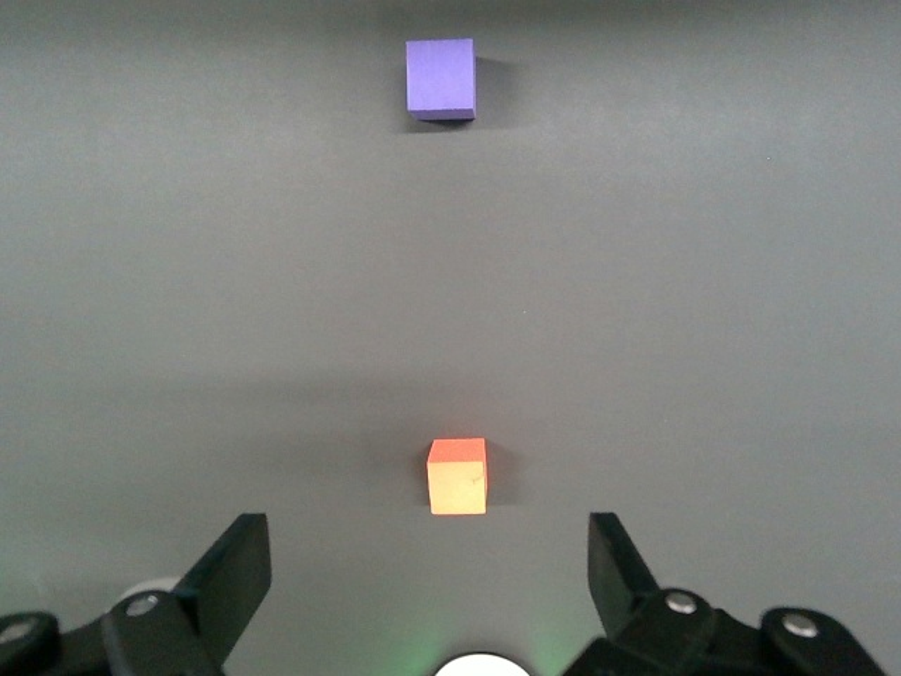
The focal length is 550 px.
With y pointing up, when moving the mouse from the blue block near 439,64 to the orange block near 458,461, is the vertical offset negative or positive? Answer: negative
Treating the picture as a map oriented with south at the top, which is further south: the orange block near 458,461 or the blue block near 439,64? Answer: the blue block
